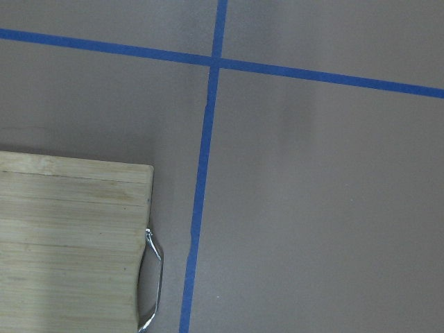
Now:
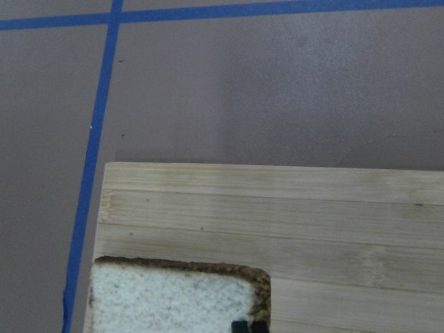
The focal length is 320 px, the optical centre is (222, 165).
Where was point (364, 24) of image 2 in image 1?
[4, 48]
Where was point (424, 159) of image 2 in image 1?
[29, 143]
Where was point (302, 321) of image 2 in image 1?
out of view
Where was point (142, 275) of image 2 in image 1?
out of view
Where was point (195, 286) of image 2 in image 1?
out of view
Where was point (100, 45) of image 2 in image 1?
out of view
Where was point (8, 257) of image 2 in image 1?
out of view
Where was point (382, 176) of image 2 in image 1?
out of view
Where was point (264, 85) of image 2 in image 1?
out of view
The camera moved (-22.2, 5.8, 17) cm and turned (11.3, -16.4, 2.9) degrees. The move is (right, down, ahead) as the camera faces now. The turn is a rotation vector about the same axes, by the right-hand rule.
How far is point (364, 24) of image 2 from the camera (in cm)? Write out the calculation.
In image 1: (4, 48)
Lens distortion: small
Corrected for the turn = (4, 48) rotated by (-11.3, 16.4, -2.9) degrees = (122, 133)
Shift in x = 122 - 364 = -242 px
Pixels from centre = 122 - 222 = -100 px
Depth = (focal length * move right - pixels from centre * move ahead) / shift = (320 * (-22.2) - (-100) * 17) / (-242) = (-7104 - (-1700)) / (-242) = -5404 / (-242) = 22.3 cm
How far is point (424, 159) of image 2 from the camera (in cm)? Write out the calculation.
In image 1: (29, 143)
Lens distortion: small
Corrected for the turn = (29, 143) rotated by (-11.3, 16.4, -2.9) degrees = (138, 212)
Shift in x = 138 - 424 = -286 px
Pixels from centre = 138 - 222 = -84 px
Depth = (focal length * move right - pixels from centre * move ahead) / shift = (320 * (-22.2) - (-84) * 17) / (-286) = (-7104 - (-1428)) / (-286) = -5676 / (-286) = 19.8 cm
